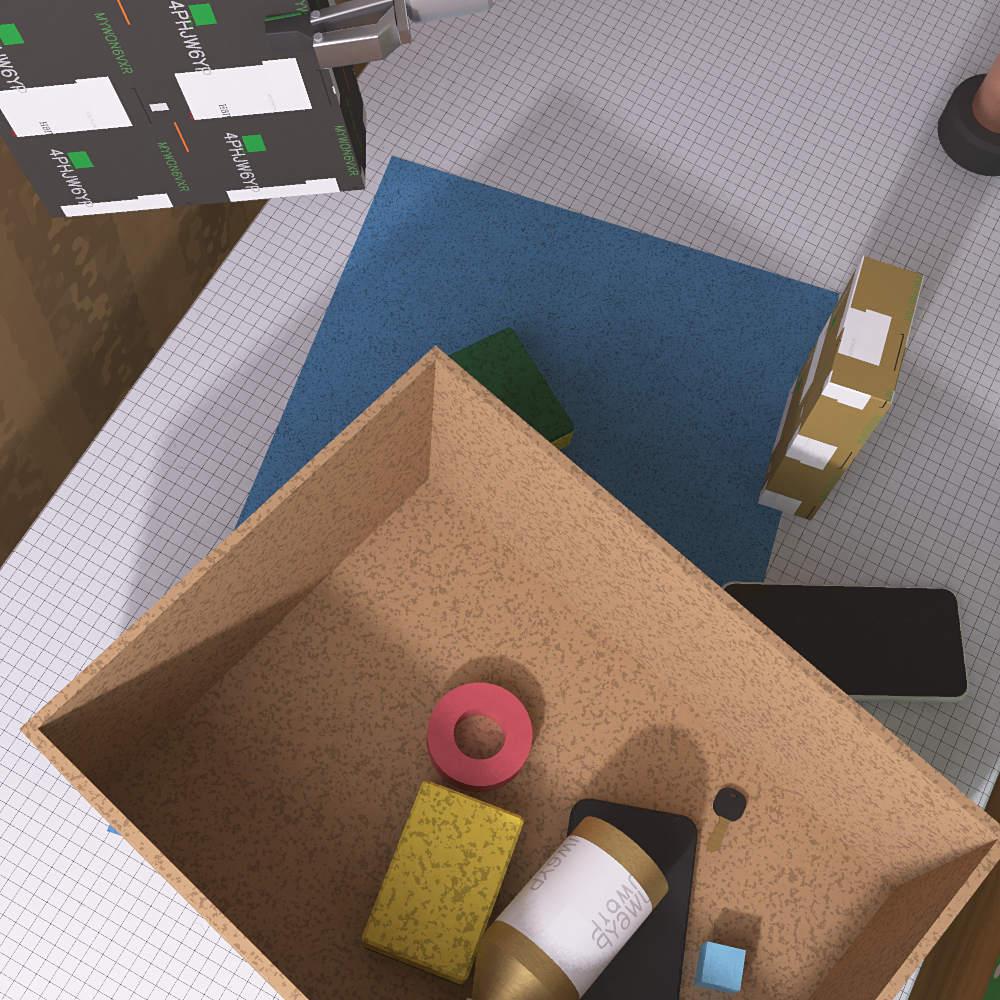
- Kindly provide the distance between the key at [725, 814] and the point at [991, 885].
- approx 74.2 cm
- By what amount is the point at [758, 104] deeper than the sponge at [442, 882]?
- That's about 27.4 cm.
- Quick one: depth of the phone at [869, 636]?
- Maybe 96.1 cm.
